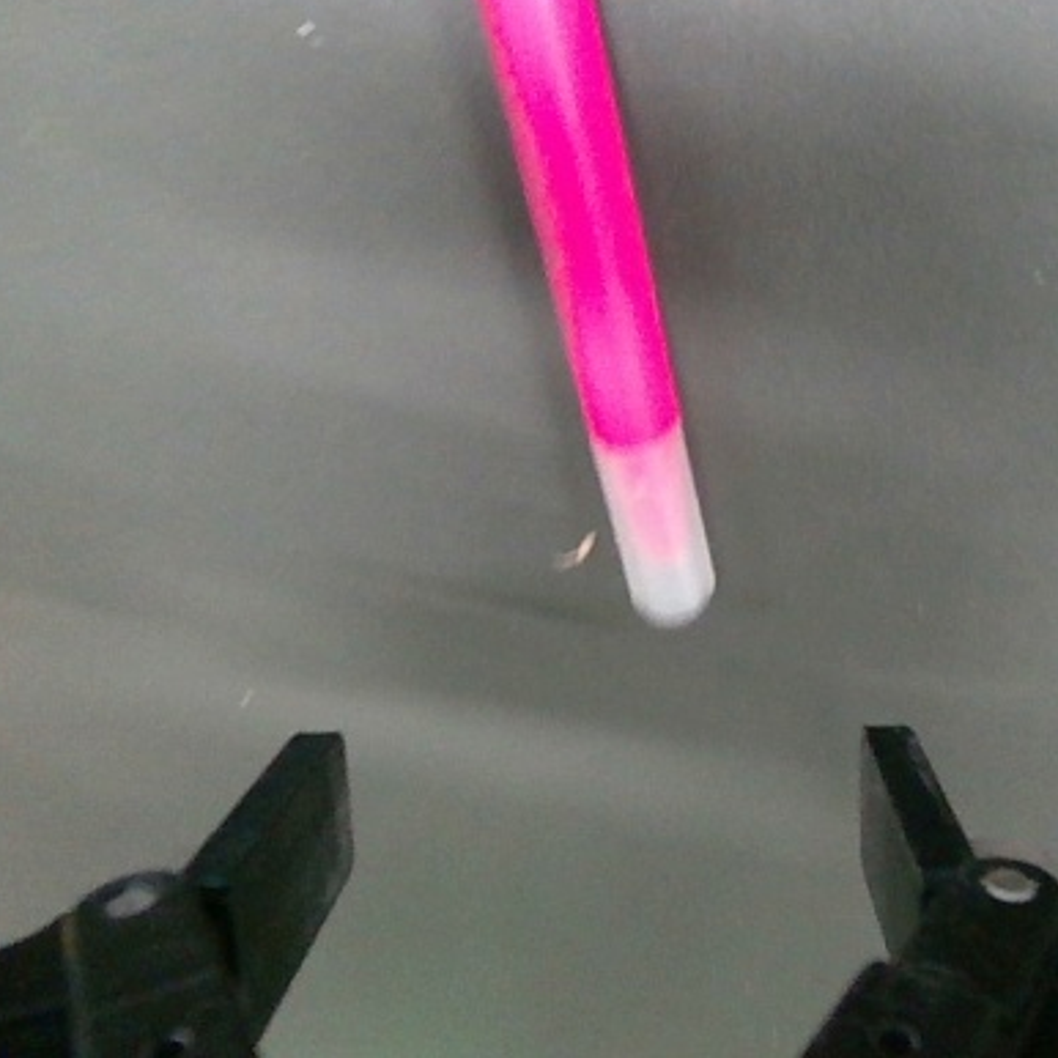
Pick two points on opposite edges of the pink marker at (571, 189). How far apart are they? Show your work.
Actual size: about 1.5 cm
Edge pixels: (528, 201), (631, 174)
Size in pixels = sqrt((631 - 528)^2 + (201 - 174)^2) = 106 px
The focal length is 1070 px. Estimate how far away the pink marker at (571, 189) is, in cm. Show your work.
Distance = focal length * actual size / size in pixels = 1070 * 1.5 / 106 = 15.1 cm
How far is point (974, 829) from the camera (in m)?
0.231
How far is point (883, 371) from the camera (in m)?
0.179
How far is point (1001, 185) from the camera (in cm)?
16.3
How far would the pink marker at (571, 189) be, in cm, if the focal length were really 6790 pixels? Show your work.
Distance = focal length * actual size / size in pixels = 6790 * 1.5 / 106 = 96.1 cm
